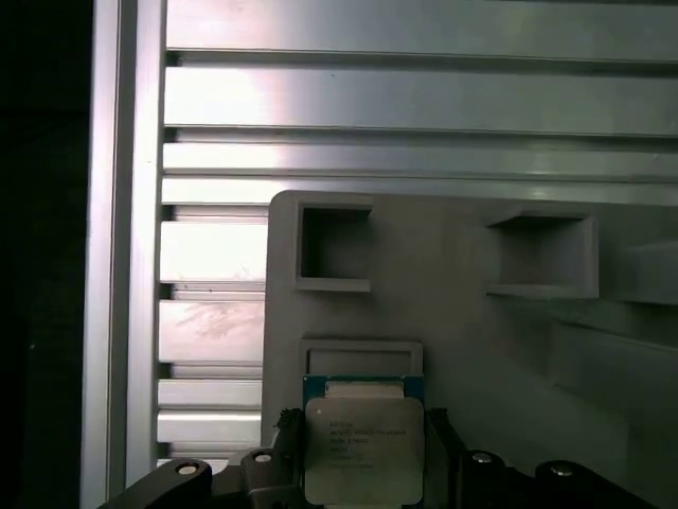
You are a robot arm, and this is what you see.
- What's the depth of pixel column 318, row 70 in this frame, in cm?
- about 21.6 centimetres
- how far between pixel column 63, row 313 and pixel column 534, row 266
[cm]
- about 114.3 centimetres
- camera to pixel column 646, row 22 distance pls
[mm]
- about 220 millimetres
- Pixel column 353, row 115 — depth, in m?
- about 0.216 metres
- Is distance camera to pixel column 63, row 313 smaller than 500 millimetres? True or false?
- false
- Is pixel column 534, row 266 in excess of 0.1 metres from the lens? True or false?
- true
